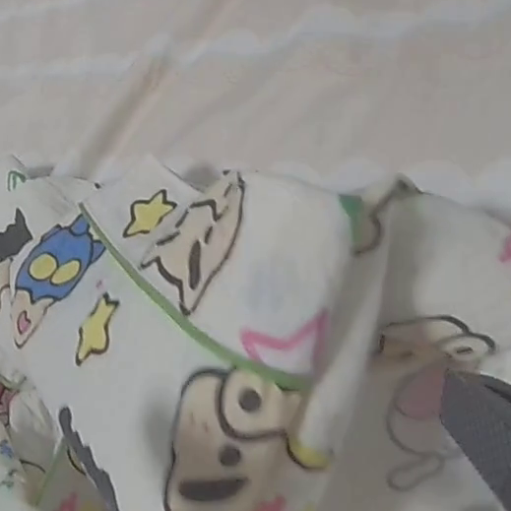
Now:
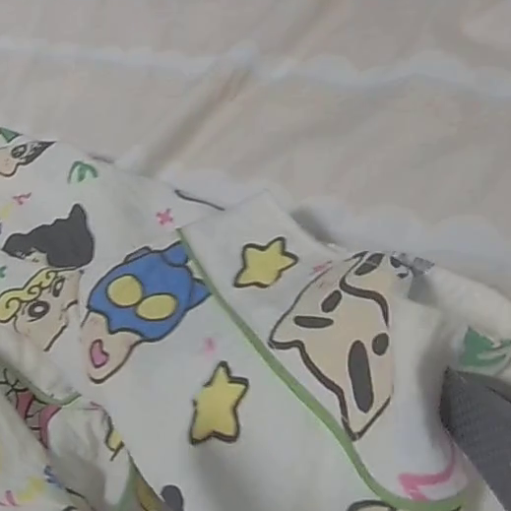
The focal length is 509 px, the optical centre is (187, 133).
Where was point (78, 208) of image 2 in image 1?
[18, 211]
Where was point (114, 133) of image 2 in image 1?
[60, 139]
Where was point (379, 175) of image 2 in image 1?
[275, 135]
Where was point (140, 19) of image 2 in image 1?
[81, 30]
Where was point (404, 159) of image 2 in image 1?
[297, 115]
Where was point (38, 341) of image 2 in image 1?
out of view
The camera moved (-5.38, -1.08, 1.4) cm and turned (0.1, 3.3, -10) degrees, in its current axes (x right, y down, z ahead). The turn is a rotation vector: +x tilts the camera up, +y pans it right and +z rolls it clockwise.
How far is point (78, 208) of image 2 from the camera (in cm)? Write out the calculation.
Same point in image 1: (18, 211)
Lens distortion: small
Corrected for the turn = (18, 211) rotated by (-0.1, -3.3, 10) degrees = (-27, 180)
Shift in x = -27 − 78 = -105 px
Pixels from centre = -27 − 187 = -214 px
Depth = (focal length × move right − pixels from centre × move ahead) / shift = (509 × (-5.38) − (-214) × 1.4) / (-105) = (-2738.42 − (-299.6)) / (-105) = -2438.82 / (-105) = 23.2 cm
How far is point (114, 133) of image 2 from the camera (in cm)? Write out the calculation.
Same point in image 1: (60, 139)
Lens distortion: small
Corrected for the turn = (60, 139) rotated by (-0.1, -3.3, 10) degrees = (29, 115)
Shift in x = 29 − 114 = -85 px
Pixels from centre = 29 − 187 = -158 px
Depth = (focal length × move right − pixels from centre × move ahead) / shift = (509 × (-5.38) − (-158) × 1.4) / (-85) = (-2738.42 − (-221.2)) / (-85) = -2517.22 / (-85) = 29.6 cm
